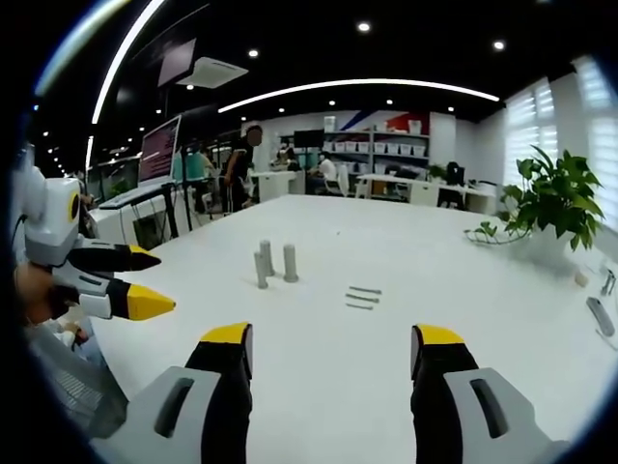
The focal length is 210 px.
Camera-wise, the pins seen at (291, 263) or the spot at pixel (442, 170), which is closer?
the pins seen at (291, 263)
How far away does the spot at pixel (342, 411) sit from the point where this was shot, in feet?
approximately 0.4ft
which is deeper the spot at pixel (458, 136) or the spot at pixel (257, 120)
the spot at pixel (257, 120)
Tell me the distance from the viewpoint to the spot at pixel (489, 176). [feet]
approximately 11.1ft
the depth at the spot at pixel (192, 361), in feet?
approximately 0.3ft
